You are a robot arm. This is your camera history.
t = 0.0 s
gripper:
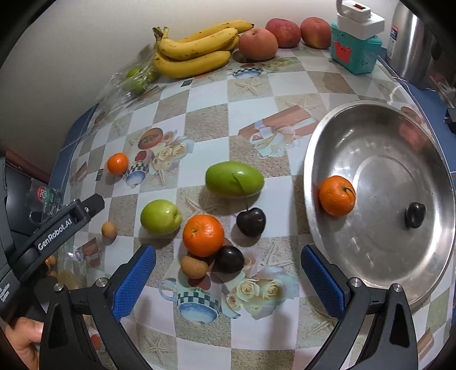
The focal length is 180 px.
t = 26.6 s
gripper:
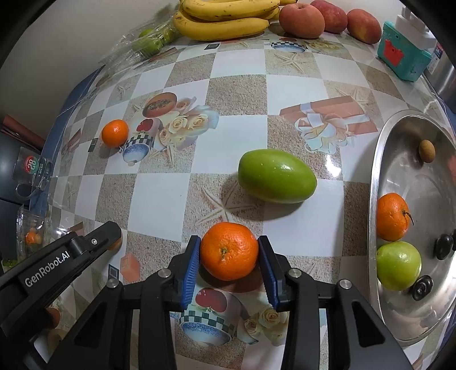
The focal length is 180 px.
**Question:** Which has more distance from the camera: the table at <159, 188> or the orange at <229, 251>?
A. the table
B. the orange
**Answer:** A. the table

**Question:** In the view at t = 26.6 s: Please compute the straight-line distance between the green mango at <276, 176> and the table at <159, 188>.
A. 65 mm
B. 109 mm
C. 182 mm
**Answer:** B. 109 mm

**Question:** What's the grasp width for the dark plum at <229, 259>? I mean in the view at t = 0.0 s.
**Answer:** 26 mm.

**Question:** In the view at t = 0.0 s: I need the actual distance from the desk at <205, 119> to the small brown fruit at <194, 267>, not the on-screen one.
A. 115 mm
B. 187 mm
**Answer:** B. 187 mm

